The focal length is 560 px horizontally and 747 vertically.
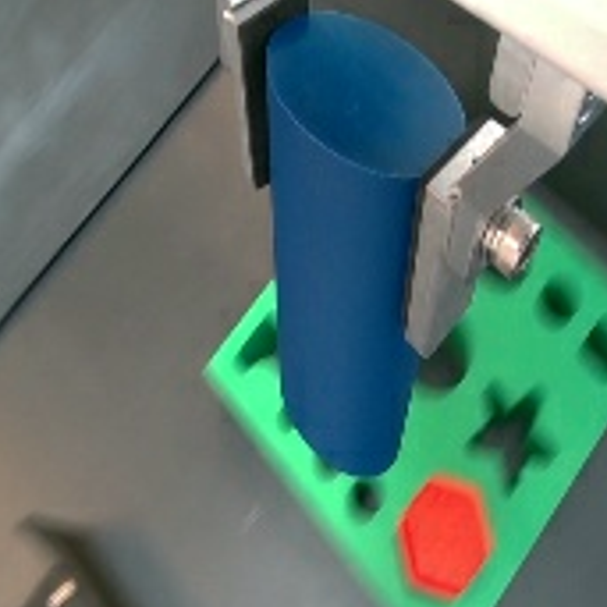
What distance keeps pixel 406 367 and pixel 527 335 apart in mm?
262

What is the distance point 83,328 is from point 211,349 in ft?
0.396

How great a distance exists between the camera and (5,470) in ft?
1.545

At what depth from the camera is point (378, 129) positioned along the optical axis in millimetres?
120

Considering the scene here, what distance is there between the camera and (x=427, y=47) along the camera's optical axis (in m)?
0.489

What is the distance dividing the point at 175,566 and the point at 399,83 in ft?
1.212

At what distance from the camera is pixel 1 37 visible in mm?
488

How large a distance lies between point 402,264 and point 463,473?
0.265 m

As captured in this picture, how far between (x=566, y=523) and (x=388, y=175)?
351mm

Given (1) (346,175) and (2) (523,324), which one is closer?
(1) (346,175)

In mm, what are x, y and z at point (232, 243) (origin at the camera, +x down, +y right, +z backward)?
(-40, -63, -498)

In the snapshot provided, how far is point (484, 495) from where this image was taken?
355 millimetres

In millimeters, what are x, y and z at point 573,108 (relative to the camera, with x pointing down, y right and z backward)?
(-23, 42, -84)

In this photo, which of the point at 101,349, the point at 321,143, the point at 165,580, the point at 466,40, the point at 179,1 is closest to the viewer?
the point at 321,143

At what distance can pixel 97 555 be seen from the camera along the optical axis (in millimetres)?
437

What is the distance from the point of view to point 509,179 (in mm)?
98

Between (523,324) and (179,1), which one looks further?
(179,1)

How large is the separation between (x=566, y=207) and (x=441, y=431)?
0.631ft

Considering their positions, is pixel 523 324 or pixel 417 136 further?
pixel 523 324

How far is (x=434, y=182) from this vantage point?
10.6cm

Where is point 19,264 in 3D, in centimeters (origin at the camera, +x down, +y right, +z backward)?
(-2.6, -25.5, -50.7)

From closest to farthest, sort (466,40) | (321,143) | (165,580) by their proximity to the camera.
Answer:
(321,143) < (165,580) < (466,40)

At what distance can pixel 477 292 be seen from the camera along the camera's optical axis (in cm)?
39.6
